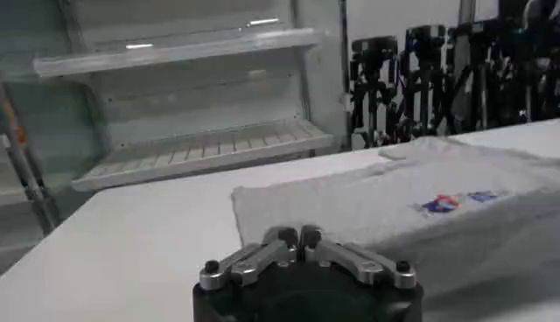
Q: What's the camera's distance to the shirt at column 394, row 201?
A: 459 millimeters
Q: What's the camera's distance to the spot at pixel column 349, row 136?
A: 982 millimeters
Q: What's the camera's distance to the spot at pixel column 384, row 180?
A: 536 millimeters
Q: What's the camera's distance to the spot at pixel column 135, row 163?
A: 1060 millimeters
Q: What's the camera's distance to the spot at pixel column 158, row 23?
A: 1218 millimeters
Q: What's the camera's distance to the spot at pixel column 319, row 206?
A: 471 millimeters
